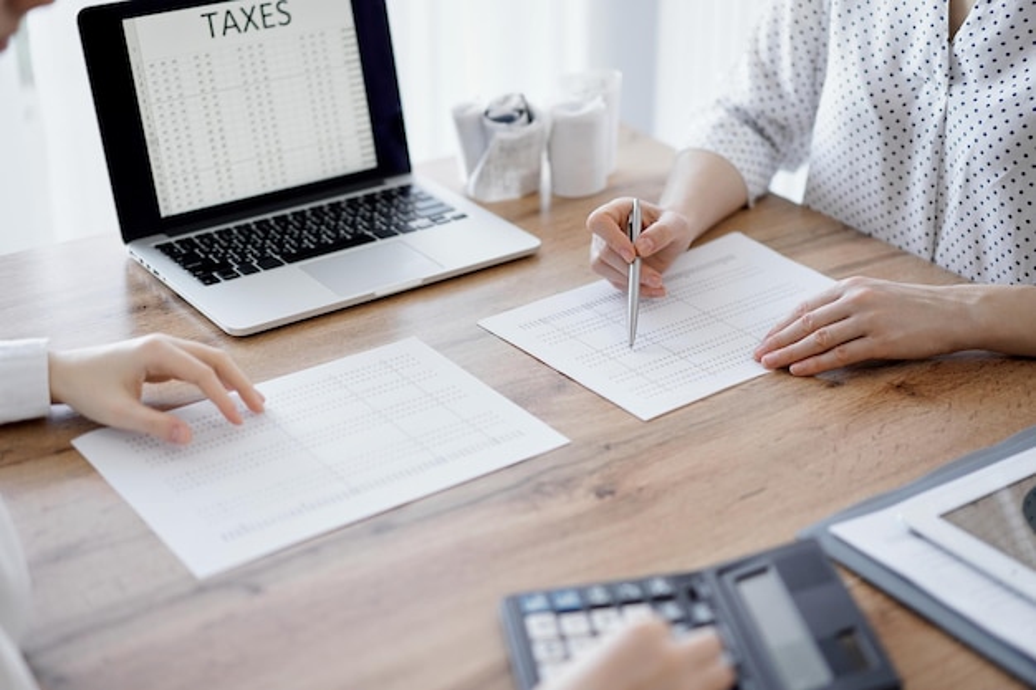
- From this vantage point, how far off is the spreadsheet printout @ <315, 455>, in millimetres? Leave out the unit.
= 1431
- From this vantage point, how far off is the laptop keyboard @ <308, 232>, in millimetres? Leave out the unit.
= 1732
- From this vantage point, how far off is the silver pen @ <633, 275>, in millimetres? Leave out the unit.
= 1605
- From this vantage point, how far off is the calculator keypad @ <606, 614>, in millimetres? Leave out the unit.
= 1263
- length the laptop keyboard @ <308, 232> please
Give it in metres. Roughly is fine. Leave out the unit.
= 0.26
